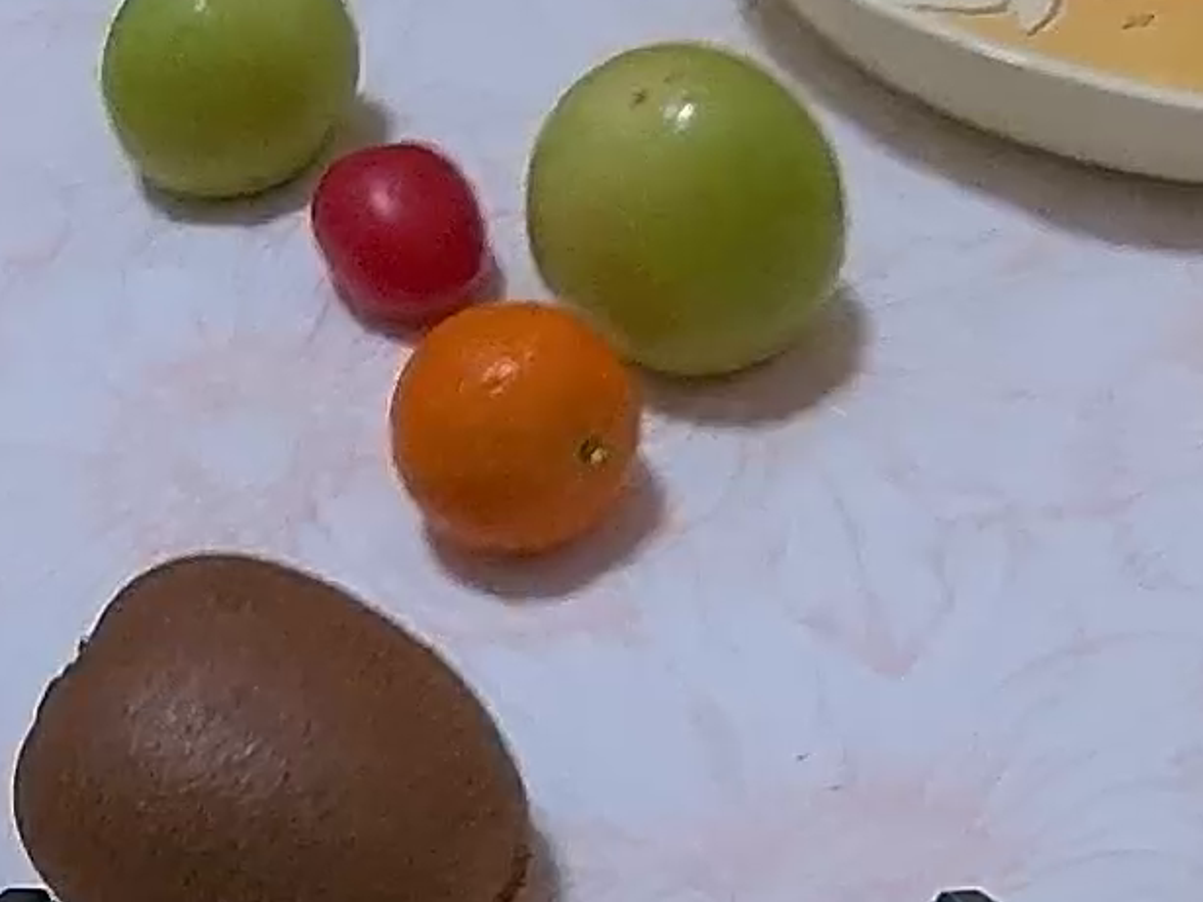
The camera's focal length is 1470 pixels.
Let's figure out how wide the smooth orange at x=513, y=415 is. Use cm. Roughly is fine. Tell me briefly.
Probably around 4 cm.
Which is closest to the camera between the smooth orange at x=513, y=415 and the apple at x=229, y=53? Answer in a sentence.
Pretty sure it's the smooth orange.
